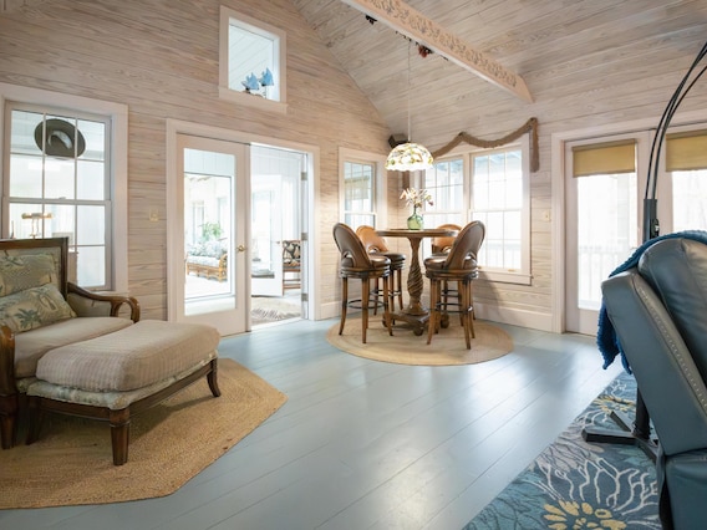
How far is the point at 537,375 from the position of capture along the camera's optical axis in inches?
122

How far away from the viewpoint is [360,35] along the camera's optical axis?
4.75 meters

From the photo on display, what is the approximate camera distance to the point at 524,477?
181cm

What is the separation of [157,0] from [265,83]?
4.10ft

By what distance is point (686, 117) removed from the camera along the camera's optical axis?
353cm

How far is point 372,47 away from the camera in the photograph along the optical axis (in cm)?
484

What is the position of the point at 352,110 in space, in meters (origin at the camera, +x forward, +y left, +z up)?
(5.39, 0.01, 2.05)

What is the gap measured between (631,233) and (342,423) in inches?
136

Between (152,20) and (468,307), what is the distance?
388 cm

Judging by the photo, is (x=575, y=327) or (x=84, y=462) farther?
(x=575, y=327)

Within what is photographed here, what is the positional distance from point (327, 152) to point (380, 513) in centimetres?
428

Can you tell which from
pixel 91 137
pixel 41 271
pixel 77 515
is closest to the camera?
pixel 77 515

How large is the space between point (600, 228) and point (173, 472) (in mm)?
4306

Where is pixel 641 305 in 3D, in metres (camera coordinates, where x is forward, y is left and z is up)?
(1.23, -0.86, -0.12)

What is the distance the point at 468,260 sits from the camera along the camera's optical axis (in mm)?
3791

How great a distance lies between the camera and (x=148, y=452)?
2.01 m

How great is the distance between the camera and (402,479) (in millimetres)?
1790

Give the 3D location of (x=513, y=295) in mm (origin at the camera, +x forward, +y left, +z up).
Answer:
(4785, -1870, -358)

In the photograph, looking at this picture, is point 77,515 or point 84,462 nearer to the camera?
point 77,515

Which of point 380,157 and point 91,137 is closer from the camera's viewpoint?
point 91,137

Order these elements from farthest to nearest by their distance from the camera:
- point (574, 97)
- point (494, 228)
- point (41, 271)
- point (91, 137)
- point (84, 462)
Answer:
point (494, 228)
point (574, 97)
point (91, 137)
point (41, 271)
point (84, 462)

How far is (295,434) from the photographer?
221cm

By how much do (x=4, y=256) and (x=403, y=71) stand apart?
4.38m
